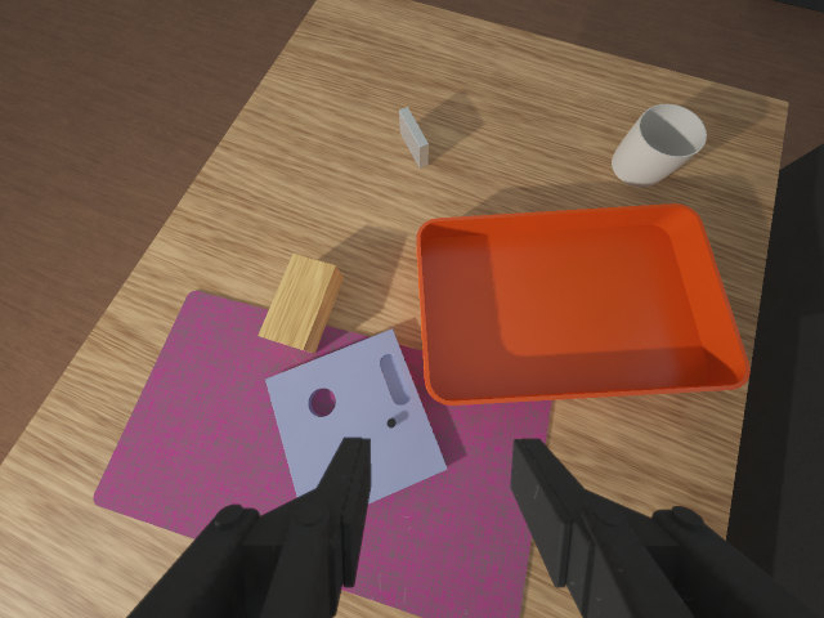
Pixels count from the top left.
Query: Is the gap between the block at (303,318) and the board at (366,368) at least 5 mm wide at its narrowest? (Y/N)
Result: Y.
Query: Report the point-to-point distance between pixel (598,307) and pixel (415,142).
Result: About 315 mm.
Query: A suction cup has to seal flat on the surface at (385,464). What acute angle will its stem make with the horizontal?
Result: About 90°.
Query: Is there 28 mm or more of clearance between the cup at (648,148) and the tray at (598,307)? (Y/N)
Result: Y.
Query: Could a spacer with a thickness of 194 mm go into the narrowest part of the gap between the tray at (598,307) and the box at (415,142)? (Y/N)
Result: N.
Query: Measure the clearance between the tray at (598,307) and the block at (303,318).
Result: About 96 mm.
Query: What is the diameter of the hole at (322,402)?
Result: About 32 mm.
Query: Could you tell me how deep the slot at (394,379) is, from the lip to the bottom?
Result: About 7 mm.
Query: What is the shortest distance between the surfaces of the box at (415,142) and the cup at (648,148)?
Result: About 256 mm.
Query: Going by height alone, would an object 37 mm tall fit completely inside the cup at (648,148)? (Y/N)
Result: Y.
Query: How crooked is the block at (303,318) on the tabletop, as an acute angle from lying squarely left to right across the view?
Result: About 73°.
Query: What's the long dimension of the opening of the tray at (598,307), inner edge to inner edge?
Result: About 324 mm.
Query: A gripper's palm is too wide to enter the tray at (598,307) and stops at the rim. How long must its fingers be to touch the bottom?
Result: About 41 mm.
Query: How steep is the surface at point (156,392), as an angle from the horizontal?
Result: About 0°.
